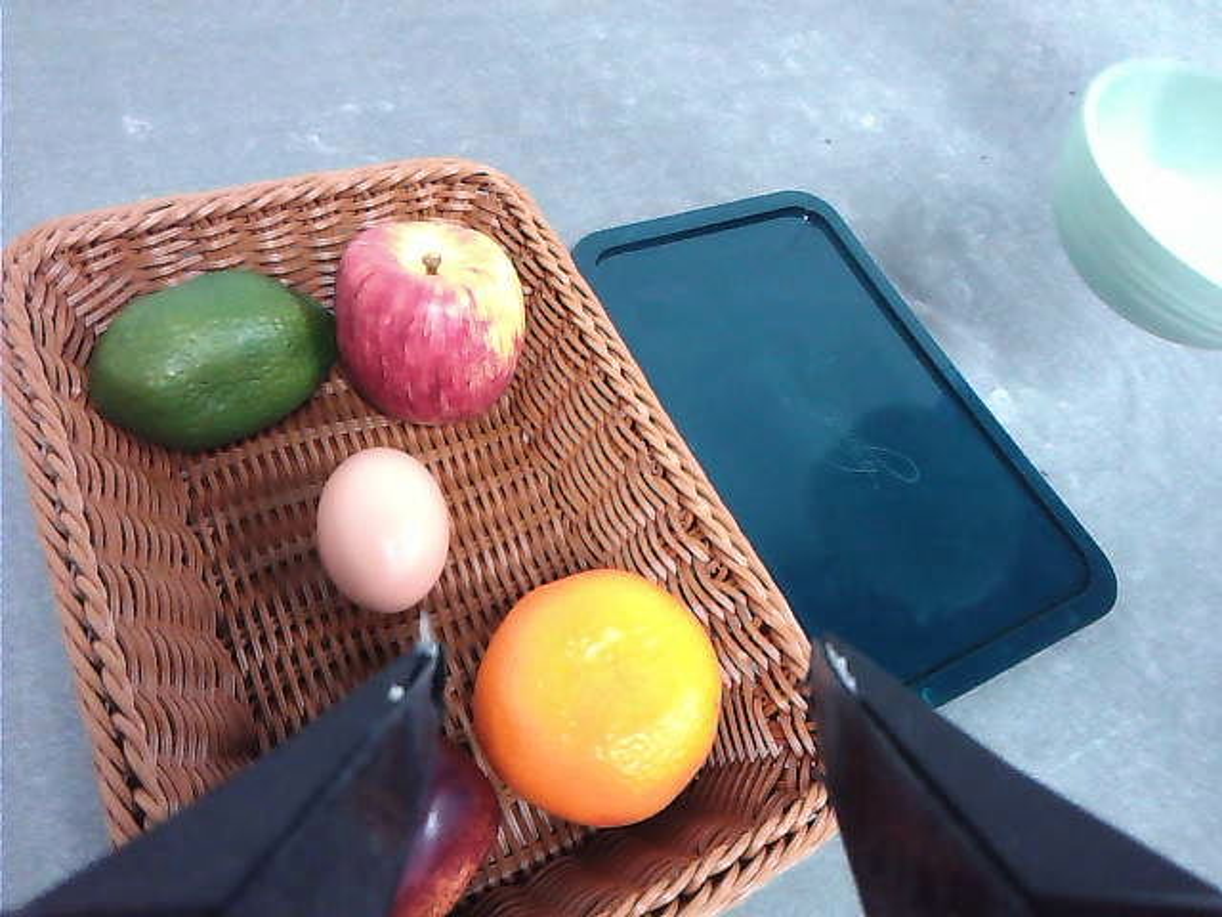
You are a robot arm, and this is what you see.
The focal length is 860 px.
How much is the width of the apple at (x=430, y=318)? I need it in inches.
Something like 2.7 in.
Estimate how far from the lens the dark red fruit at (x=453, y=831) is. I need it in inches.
Close to 9.1 in.
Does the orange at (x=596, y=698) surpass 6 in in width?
No.
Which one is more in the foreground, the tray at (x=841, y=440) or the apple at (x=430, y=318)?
Pretty sure it's the apple.
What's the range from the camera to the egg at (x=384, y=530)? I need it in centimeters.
28.7 cm, roughly.
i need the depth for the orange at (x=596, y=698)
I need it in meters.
About 0.252 m from the camera.
